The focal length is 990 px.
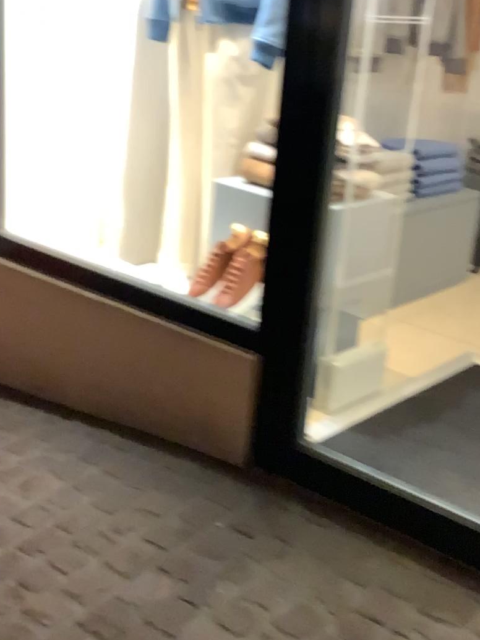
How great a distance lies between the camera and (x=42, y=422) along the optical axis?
2.97 metres

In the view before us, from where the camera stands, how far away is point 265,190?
3.08 meters

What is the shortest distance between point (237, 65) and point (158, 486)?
4.25ft

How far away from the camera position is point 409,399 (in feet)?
10.7

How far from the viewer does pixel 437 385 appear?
3.42 m

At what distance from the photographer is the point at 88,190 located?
11.0 feet

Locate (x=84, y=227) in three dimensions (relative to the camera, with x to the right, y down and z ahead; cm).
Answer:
(-53, -31, 339)

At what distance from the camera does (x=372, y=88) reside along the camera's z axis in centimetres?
367

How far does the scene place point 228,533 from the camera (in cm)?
236

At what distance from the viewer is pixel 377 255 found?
297cm

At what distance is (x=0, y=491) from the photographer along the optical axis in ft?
8.42

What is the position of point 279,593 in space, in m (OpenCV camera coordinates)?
(0.09, 0.59, 2.15)

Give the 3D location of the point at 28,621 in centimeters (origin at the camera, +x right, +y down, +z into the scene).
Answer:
(-43, 61, 208)
